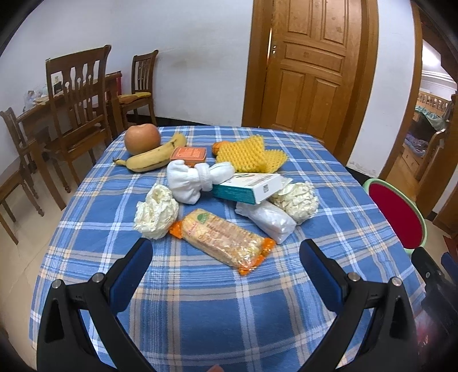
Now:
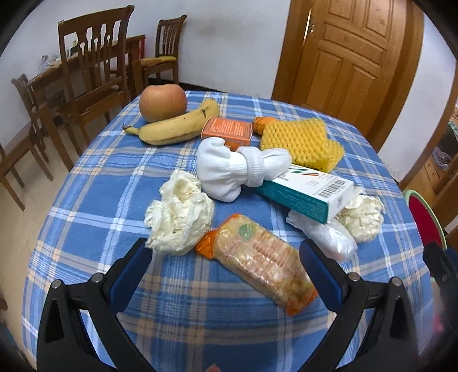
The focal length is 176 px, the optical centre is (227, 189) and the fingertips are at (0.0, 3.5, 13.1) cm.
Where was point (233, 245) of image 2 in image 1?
[194, 226]
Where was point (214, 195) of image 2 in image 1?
[181, 200]
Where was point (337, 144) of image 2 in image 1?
[280, 152]
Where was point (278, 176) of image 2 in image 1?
[224, 181]
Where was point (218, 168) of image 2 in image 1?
[180, 179]
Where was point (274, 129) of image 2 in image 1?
[225, 149]
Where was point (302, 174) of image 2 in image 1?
[243, 177]
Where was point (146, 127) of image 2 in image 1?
[131, 159]
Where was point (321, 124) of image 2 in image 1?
[259, 139]
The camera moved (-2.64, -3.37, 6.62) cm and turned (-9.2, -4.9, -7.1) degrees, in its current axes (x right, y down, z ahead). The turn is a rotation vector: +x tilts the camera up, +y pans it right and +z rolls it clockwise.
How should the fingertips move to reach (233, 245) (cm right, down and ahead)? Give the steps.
Same point in image 1: (194, 226)
Lens distortion: small
Without the rotation = (194, 226) rotated by (9.2, 4.9, 7.1) degrees = (207, 194)
Parallax in y = 194 − 245 = -51 px
Pixels from centre = 194 − 189 = 5 px
Depth = (focal length × move down − pixels from centre × move ahead) / parallax = (176 × (-3.37) − 5 × 6.62) / (-51) = (-593.12 − 33.1) / (-51) = -626.22 / (-51) = 12.3 cm
Right of the camera = (x − centre x) × depth / focal length = (233 − 227) × 12.3 / 176 = 0.4 cm
Down from the camera = (y − centre y) × depth / focal length = (245 − 189) × 12.3 / 176 = 3.9 cm
From the fingertips = (right, down, depth) − fingertips = (0.4, 3.9, 12.3) − (0.0, 3.5, 13.1) = (0.4, 0.4, -0.8) cm
Between the fingers? yes
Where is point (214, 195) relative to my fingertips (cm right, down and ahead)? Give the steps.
Same point in image 1: (181, 200)
Lens distortion: small
Without the rotation = (181, 200) rotated by (9.2, 4.9, 7.1) degrees = (197, 167)
Parallax in y = 167 − 195 = -28 px
Pixels from centre = 167 − 189 = -22 px
Depth = (focal length × move down − pixels from centre × move ahead) / parallax = (176 × (-3.37) − (-22) × 6.62) / (-28) = (-593.12 − (-145.64)) / (-28) = -447.48 / (-28) = 16.0 cm
Right of the camera = (x − centre x) × depth / focal length = (214 − 227) × 16.0 / 176 = -1.2 cm
Down from the camera = (y − centre y) × depth / focal length = (195 − 189) × 16.0 / 176 = 0.5 cm
From the fingertips = (right, down, depth) − fingertips = (-1.2, 0.5, 16.0) − (0.0, 3.5, 13.1) = (-1.2, -3.0, 2.9) cm
Between the fingers? no
